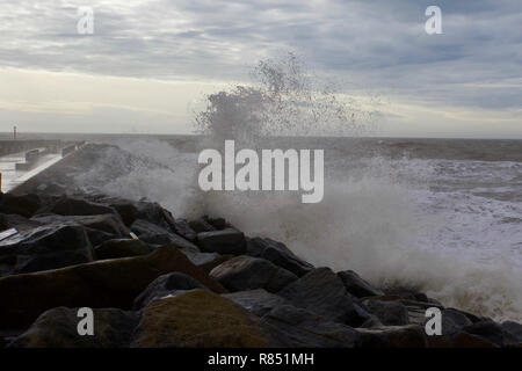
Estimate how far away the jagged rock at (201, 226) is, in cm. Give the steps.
Edges: (188, 221), (214, 229)
Real size ≈ 36.3 cm
Size in the image = √((214 − 188)² + (229 − 221)²) = 27 px
Focal length ≈ 560 px
Distance = focal length × real size / size in the image = 560 × 36.3 / 27 = 752.9 cm
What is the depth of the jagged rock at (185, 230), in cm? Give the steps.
Edges: (176, 219), (194, 242)
Real size ≈ 32.0 cm
Size in the image = √((194 − 176)² + (242 − 219)²) = 29 px
Distance = focal length × real size / size in the image = 560 × 32.0 / 29 = 617.9 cm
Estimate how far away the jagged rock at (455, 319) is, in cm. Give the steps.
Edges: (442, 321), (472, 321)
Real size ≈ 23.7 cm
Size in the image = 472 − 442 = 30 px
Distance = focal length × real size / size in the image = 560 × 23.7 / 30 = 442.4 cm
